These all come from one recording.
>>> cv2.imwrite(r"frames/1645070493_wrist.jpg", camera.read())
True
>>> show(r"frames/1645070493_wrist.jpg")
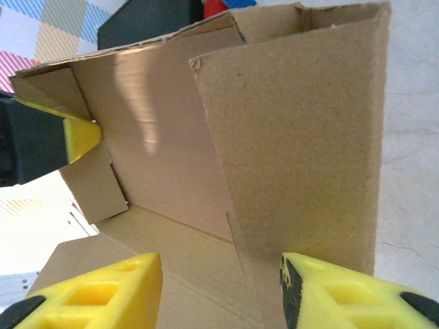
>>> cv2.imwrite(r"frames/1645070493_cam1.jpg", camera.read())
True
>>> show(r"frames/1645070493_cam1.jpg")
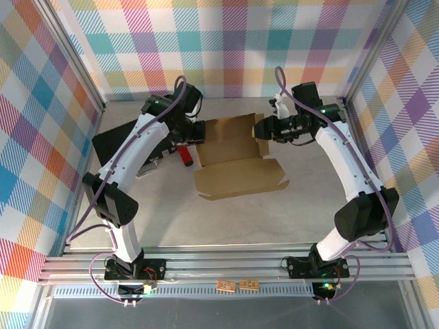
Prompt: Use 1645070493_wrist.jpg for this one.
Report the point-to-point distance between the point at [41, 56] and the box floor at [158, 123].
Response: Looks like 24.6 inches.

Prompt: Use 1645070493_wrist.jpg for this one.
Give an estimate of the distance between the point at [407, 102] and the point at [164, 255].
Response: I'd say 11.3 inches.

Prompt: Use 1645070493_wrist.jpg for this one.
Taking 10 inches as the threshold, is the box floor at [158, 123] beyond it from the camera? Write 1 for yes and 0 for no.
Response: 0

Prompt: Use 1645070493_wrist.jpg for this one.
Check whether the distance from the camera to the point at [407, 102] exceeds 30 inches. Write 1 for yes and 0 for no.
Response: 0

